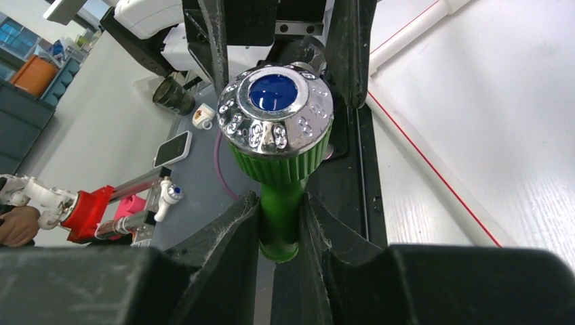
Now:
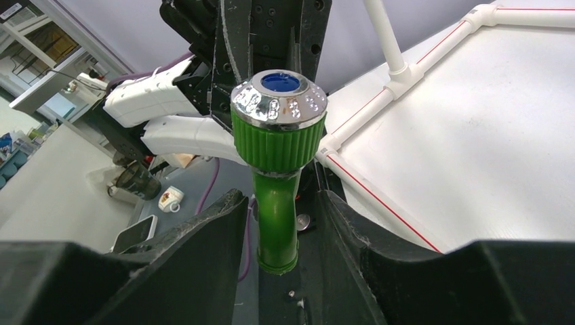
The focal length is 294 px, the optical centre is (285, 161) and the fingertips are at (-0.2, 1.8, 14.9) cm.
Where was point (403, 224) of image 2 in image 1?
[429, 167]
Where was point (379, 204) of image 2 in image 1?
[406, 143]
